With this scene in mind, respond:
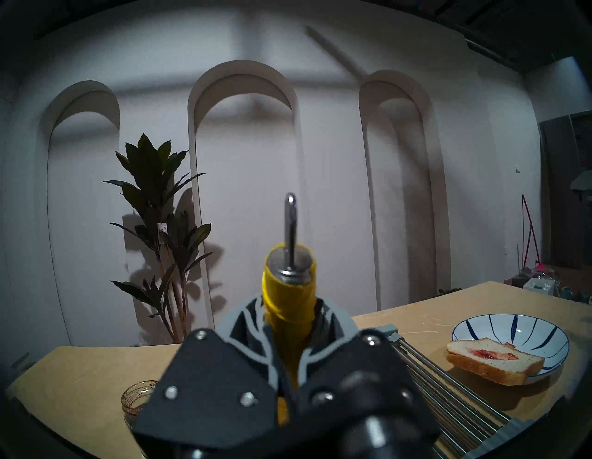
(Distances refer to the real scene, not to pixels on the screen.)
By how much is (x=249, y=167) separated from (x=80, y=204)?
1.355m

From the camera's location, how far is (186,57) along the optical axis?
4.752 feet

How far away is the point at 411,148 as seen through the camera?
2.020 metres

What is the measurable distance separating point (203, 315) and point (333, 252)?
3.392ft

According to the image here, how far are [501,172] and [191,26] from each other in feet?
11.606

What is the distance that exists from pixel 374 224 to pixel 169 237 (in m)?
1.600

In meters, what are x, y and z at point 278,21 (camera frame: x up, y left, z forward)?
(1.665, 0.104, 1.576)

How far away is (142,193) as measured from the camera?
1.211 meters

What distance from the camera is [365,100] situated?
1927 mm

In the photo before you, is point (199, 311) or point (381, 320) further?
point (199, 311)

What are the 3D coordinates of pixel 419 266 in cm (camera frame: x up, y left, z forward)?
(-36.5, -121.4, 204.7)

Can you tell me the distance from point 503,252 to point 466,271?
61.4 centimetres

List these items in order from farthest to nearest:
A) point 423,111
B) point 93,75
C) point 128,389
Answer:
point 423,111 > point 93,75 > point 128,389

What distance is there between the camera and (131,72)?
1370 millimetres

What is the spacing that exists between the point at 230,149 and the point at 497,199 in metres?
2.637

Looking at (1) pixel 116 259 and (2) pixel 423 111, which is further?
(2) pixel 423 111

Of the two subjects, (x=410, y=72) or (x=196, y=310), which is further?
(x=410, y=72)

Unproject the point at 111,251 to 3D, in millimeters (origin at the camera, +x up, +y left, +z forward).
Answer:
(-176, 1343, 1530)

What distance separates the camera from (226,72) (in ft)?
5.348

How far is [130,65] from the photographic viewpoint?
1366mm

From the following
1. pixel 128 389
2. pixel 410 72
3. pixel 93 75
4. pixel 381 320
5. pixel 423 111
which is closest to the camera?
pixel 128 389

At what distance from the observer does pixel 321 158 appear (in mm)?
1653

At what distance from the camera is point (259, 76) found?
5.649 ft
